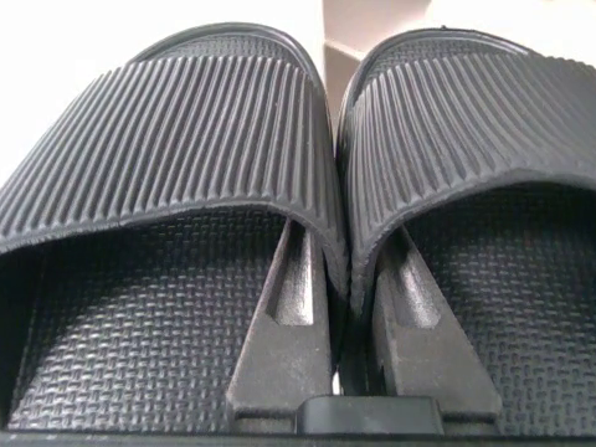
<question>Estimate how far from the lens the surface at (533, 214) is. Measure in cm.</question>
<answer>I'd say 10.6 cm.</answer>
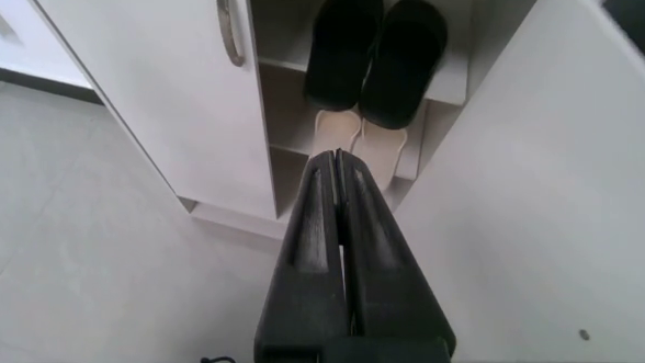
<question>Estimate how far from the lens the surface at (551, 286) is. Measure in cm.</question>
<answer>I'd say 35.5 cm.</answer>
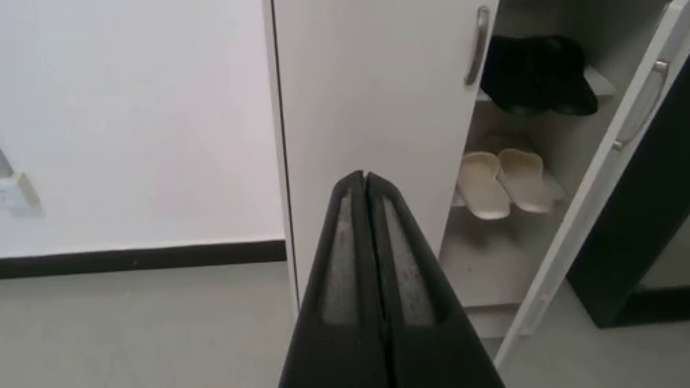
<question>Estimate how far from the lens the surface at (2, 351) is. Measure in cm.</question>
<answer>I'd say 104.4 cm.</answer>
